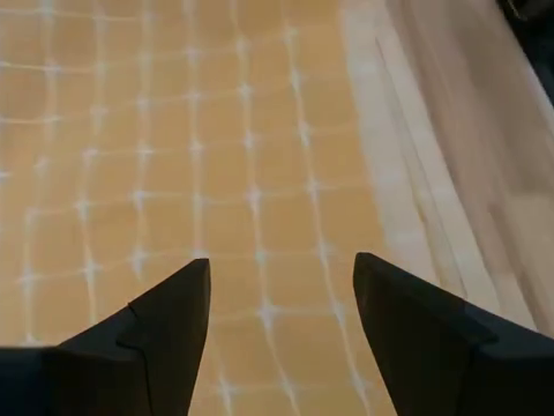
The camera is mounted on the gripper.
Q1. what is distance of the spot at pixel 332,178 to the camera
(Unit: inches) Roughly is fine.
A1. About 8 inches from the camera.

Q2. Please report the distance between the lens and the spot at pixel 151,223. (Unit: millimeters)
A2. Its depth is about 197 millimeters.

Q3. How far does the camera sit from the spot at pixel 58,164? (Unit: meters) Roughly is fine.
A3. Around 0.21 meters.

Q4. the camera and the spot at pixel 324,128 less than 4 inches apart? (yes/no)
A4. No.

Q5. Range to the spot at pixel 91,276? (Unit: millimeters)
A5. The depth is 188 millimeters.

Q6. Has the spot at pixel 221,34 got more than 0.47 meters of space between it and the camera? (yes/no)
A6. No.

